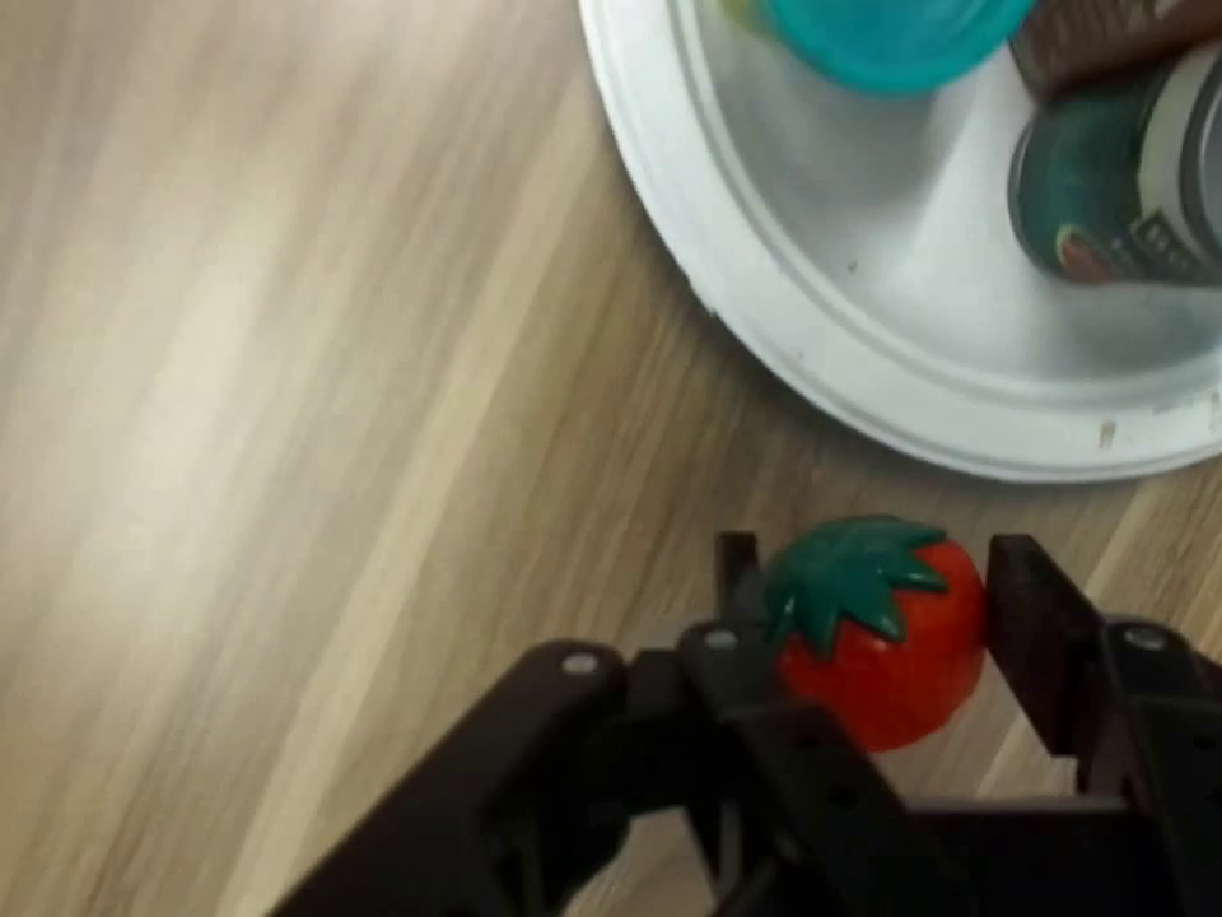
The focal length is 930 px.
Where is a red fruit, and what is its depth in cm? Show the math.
Location: (926, 669)
Edges: (835, 520), (928, 735)
Size in pixels = sqrt((928 - 835)^2 + (735 - 520)^2) = 234 px
Real size: about 4.3 cm
Distance = focal length * real size / size in pixels = 930 * 4.3 / 234 = 17.1 cm
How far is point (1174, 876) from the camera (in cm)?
7.7
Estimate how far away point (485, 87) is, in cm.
18.8
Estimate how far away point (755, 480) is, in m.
0.21
